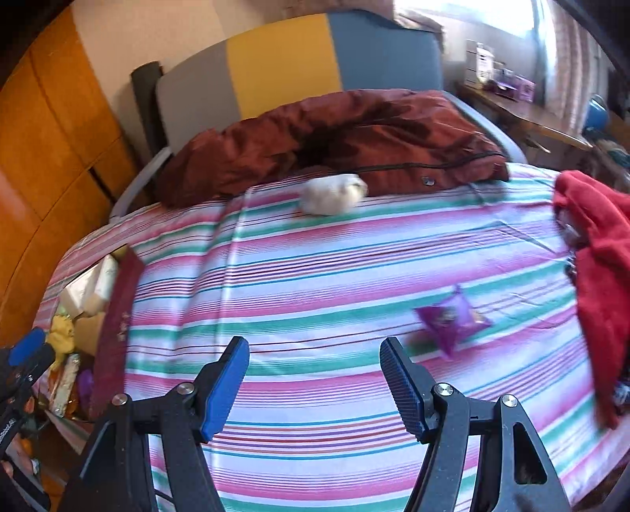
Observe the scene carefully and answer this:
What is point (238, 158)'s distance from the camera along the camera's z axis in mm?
305

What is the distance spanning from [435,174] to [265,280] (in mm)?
267

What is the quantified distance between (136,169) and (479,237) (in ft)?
5.259

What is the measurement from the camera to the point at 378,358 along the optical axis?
0.192 m

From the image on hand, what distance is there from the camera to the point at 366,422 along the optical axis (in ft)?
0.532

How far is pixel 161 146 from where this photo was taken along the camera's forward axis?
836 mm

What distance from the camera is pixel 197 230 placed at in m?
0.341

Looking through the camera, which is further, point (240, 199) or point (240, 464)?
point (240, 199)

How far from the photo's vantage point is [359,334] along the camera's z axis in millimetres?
207

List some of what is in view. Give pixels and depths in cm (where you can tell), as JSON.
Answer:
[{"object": "box", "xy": [118, 315], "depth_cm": 23.4}, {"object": "purple snack packet", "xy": [453, 319], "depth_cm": 17.4}, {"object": "red cloth", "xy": [603, 256]}]

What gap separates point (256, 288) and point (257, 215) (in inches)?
4.75

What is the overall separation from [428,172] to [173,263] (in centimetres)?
38.3

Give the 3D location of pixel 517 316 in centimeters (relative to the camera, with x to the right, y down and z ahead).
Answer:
(20.8, 4.1, 18.0)

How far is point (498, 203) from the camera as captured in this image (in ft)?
0.864

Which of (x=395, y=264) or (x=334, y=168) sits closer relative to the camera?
(x=395, y=264)

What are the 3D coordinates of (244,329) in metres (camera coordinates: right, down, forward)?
(-0.068, 0.052, 0.228)

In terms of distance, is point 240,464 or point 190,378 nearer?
point 240,464

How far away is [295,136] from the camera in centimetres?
32.1
